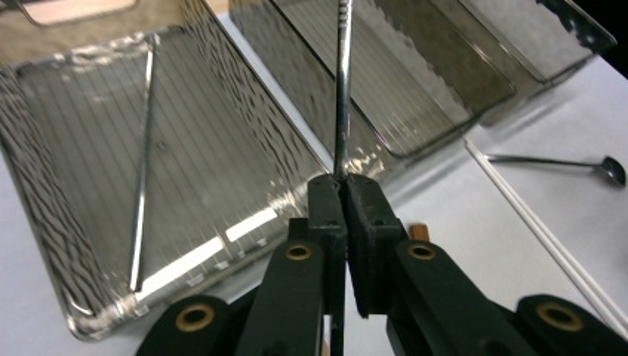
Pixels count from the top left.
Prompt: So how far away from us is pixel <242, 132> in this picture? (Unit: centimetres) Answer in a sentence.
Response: It's 29.2cm away.

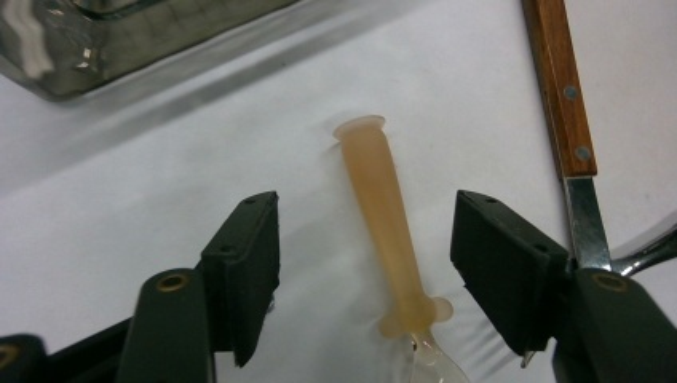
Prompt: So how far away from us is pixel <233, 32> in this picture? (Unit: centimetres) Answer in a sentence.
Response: It's 14.7cm away.

